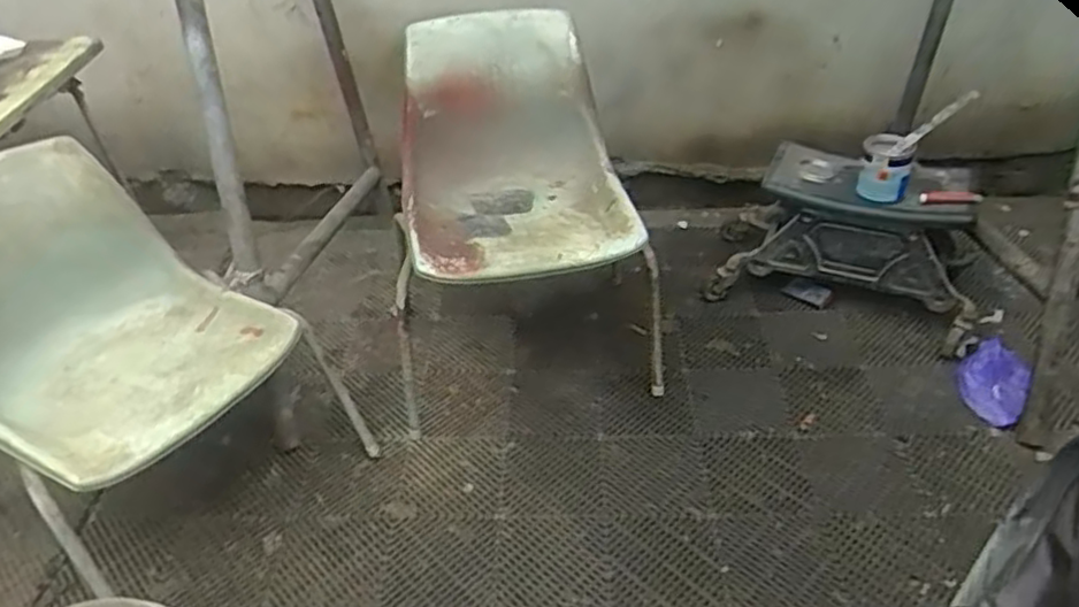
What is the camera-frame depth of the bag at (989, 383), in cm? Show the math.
Edge pixels: (961, 360), (1020, 416)
Actual size across the view: about 17.4 cm
Size in pixels = sqrt((1020 - 961)^2 + (416 - 360)^2) = 81 px
Focal length: about 760 px
Depth = focal length * actual size / size in pixels = 760 * 17.4 / 81 = 163.3 cm
